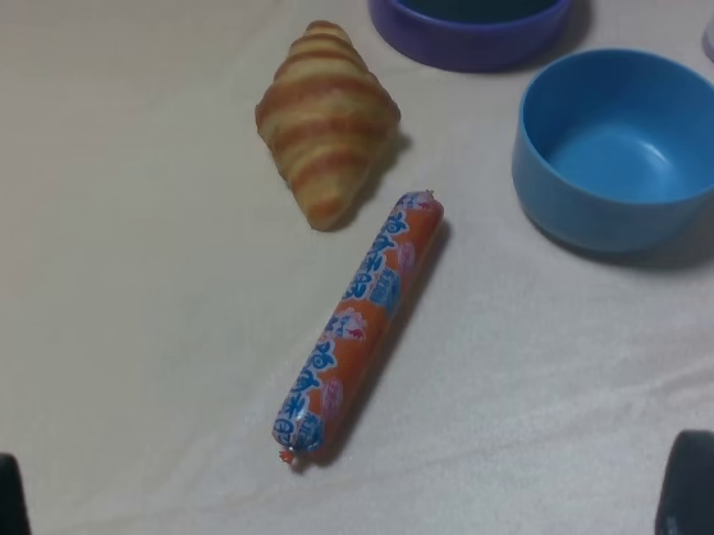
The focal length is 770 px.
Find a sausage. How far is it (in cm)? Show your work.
Position in the image: (317, 403)
Endpoints: (333, 313), (382, 339)
Size in pixels = √((382 - 333)² + (339 - 313)²) = 55 px
Physical size ≈ 2.8 cm
Distance from the camera = focal length × physical size / size in pixels = 770 × 2.8 / 55 = 39.2 cm
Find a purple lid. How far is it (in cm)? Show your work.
Position in the image: (451, 45)
Endpoints: (381, 35), (558, 35)
Size in pixels = 558 - 381 = 177 px
Physical size ≈ 11.6 cm
Distance from the camera = focal length × physical size / size in pixels = 770 × 11.6 / 177 = 50.5 cm
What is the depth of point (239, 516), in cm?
36.3
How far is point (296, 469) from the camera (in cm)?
37.5
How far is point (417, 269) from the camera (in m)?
0.416
